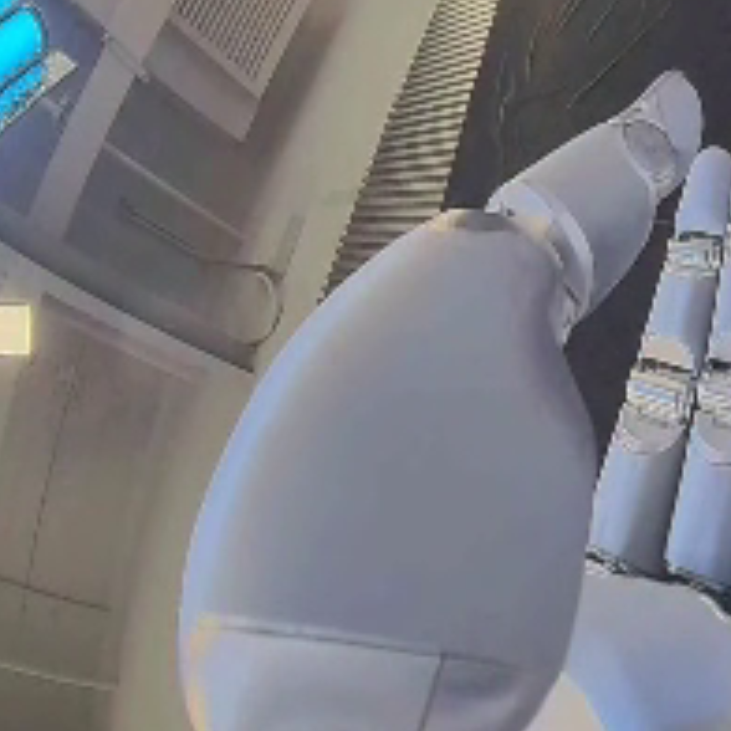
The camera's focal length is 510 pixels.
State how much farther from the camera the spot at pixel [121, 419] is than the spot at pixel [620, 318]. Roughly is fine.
1.1 meters.
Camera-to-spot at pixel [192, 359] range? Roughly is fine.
1.8 meters.
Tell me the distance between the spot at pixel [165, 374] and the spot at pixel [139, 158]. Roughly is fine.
0.6 meters.
